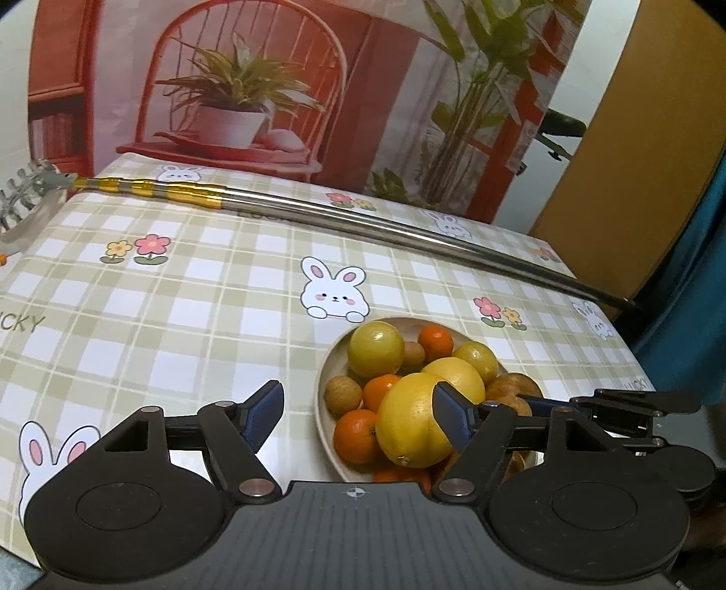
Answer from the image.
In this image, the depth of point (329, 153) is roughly 0.701 m.
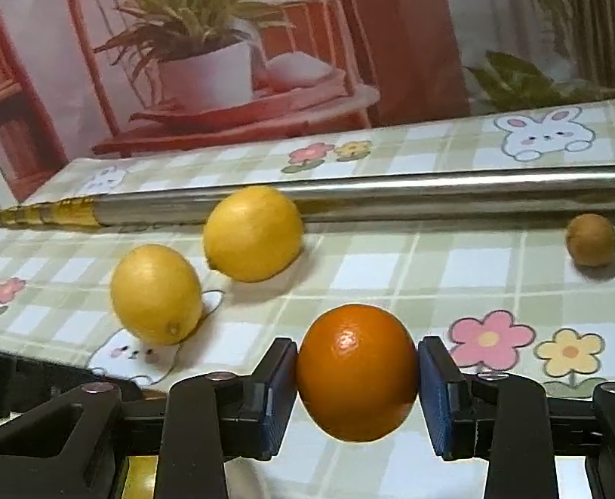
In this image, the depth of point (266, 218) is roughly 0.332 m.
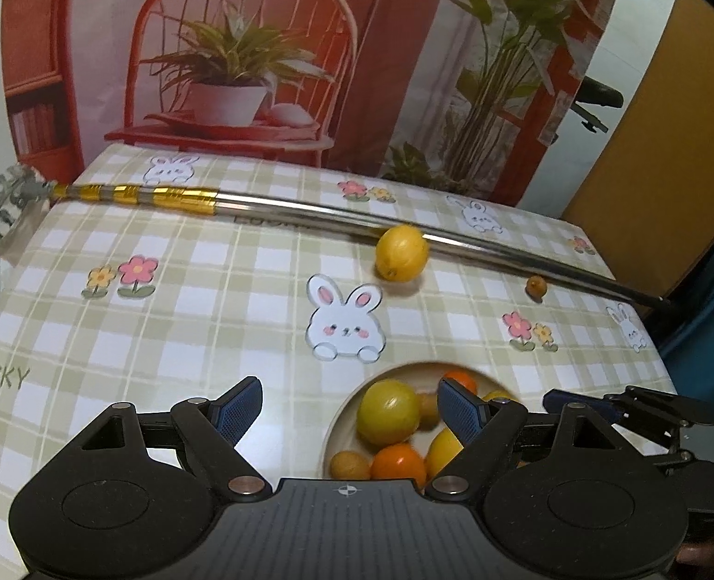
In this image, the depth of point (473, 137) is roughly 0.677 m.
